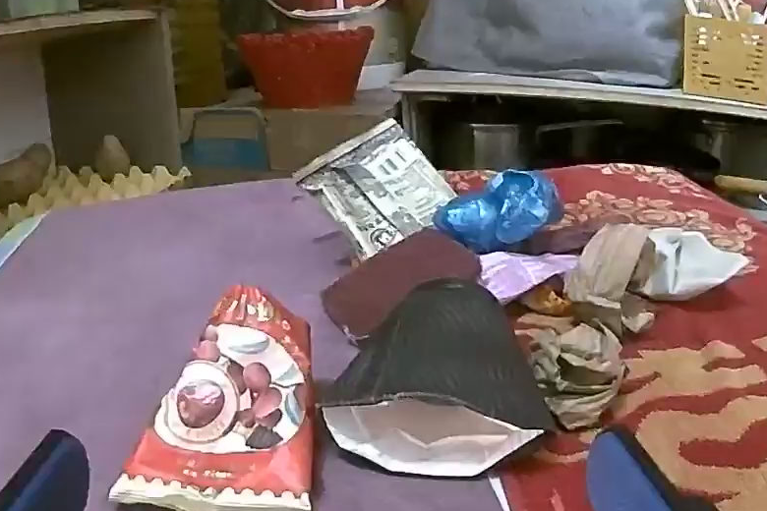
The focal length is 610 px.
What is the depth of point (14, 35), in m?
0.60
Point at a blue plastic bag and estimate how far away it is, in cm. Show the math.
Location: (498, 211)
Edge pixels: (483, 187), (518, 247)
Apparent size = √((518 − 483)² + (247 − 187)²) = 69 px
True size ≈ 4.1 cm
Distance = focal length × true size ÷ apparent size = 610 × 4.1 ÷ 69 = 36.2 cm
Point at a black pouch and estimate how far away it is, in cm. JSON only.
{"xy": [434, 378], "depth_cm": 22.7}
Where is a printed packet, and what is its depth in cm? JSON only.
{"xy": [370, 192], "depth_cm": 40.1}
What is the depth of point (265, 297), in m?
0.27
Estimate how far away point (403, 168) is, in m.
0.42
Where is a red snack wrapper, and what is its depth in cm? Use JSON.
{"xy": [227, 408], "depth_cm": 23.5}
